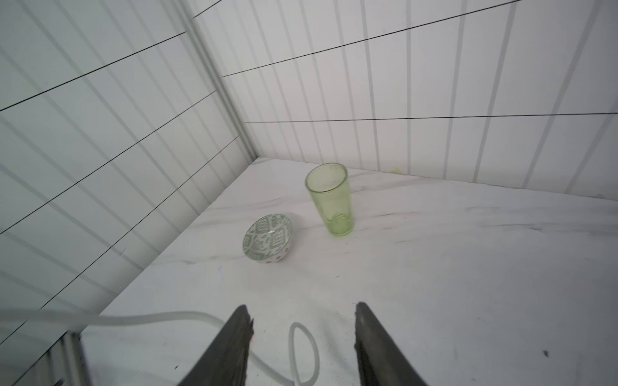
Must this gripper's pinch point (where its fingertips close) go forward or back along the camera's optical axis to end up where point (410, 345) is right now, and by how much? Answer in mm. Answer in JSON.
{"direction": "forward", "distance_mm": 216}

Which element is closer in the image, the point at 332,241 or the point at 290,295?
the point at 290,295

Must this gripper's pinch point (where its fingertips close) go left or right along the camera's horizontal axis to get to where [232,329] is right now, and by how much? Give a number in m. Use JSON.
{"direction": "left", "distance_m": 0.025}

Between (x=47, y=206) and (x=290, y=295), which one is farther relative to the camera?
(x=47, y=206)

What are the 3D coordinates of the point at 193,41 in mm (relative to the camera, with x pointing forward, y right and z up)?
(665, -330, 436)

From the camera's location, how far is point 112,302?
0.564m

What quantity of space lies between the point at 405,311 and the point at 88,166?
0.745 meters

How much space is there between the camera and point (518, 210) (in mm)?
402

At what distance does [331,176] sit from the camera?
0.446 metres

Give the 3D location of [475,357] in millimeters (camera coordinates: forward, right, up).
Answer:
(282, 229, -201)

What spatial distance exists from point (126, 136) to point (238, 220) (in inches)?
14.13

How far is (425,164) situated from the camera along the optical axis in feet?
1.695

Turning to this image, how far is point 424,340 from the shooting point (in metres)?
0.311

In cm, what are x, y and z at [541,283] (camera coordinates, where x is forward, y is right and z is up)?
(31.6, 35.4, -12.4)

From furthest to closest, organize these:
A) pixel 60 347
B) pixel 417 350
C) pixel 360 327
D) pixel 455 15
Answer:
pixel 60 347 → pixel 455 15 → pixel 417 350 → pixel 360 327

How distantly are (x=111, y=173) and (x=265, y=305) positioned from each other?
0.511 meters

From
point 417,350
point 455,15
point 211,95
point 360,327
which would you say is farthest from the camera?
point 211,95

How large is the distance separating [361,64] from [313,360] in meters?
0.524

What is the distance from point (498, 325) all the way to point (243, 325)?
1.267ft

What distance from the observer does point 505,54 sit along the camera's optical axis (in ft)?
1.089

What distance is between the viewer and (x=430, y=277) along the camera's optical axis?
14.47 inches

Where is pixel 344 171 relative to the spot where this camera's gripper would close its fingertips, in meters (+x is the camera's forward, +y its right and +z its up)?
(0.316, 0.082, 0.089)

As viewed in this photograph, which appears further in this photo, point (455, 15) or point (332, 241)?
point (332, 241)

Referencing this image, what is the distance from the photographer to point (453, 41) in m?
0.357

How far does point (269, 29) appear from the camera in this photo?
52.2cm

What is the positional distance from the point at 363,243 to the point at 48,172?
0.706m

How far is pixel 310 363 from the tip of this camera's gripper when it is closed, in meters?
0.310
